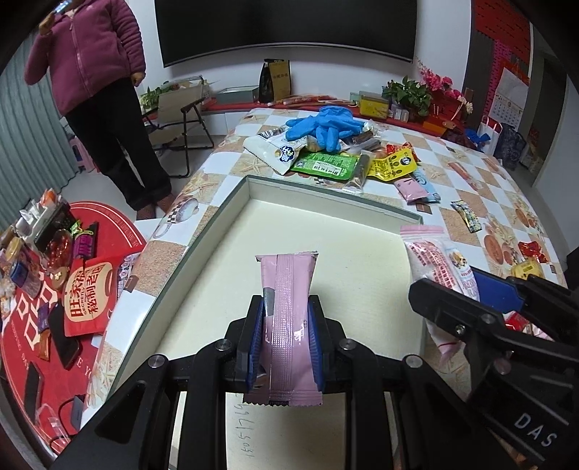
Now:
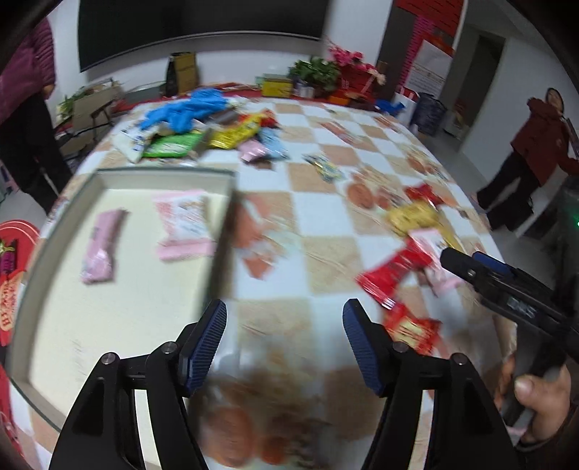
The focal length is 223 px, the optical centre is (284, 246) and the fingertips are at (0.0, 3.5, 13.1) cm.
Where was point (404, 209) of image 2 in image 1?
[522, 266]
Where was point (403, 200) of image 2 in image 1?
[518, 255]
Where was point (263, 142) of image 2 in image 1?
[418, 182]
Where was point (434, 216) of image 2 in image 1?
[539, 273]
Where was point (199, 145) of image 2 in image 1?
[361, 173]
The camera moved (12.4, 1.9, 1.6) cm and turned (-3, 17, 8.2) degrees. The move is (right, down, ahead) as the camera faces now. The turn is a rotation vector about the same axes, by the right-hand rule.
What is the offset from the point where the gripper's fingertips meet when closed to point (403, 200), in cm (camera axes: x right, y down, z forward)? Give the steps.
In image 1: (518, 255)
Lens distortion: too large to triangulate
Depth ≈ 28.5 cm
Right of the camera ≈ 17.3 cm
Down from the camera ≈ -6.8 cm
From the fingertips = (right, down, depth) - fingertips = (17.3, -6.8, 28.5) - (0.0, 3.5, 13.1) = (17.3, -10.3, 15.4) cm
Is that point where the fingertips would close? no
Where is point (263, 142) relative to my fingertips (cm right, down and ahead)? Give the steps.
In image 1: (418, 182)
Lens distortion: too large to triangulate
Depth ≈ 29.7 cm
Right of the camera ≈ -2.9 cm
Down from the camera ≈ -15.1 cm
From the fingertips = (right, down, depth) - fingertips = (-2.9, -15.1, 29.7) - (0.0, 3.5, 13.1) = (-2.9, -18.6, 16.6) cm
Is that point where the fingertips would close? no
